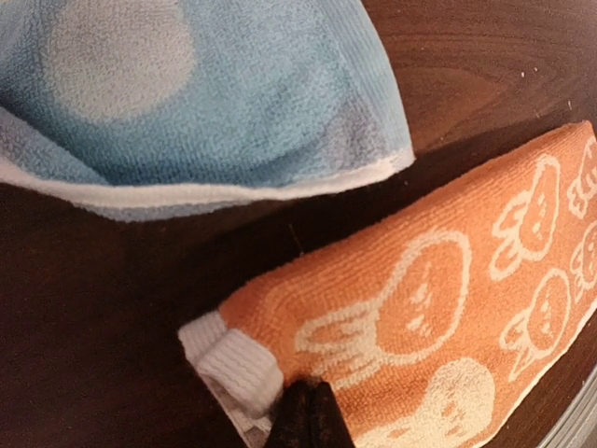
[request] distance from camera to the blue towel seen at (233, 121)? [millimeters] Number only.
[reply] 85
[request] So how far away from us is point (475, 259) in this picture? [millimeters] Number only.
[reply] 103
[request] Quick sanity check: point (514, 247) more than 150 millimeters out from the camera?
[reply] no
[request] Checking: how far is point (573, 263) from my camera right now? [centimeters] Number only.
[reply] 13.9
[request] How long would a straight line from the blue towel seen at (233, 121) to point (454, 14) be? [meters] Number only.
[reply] 0.125
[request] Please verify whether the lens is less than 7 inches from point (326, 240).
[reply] yes
